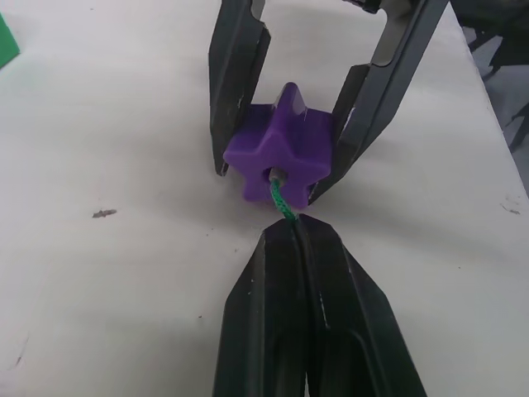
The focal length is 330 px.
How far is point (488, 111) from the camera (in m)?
0.165
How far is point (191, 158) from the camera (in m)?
0.124
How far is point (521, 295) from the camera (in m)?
0.109
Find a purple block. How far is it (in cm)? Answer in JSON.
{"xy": [285, 136], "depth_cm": 9.1}
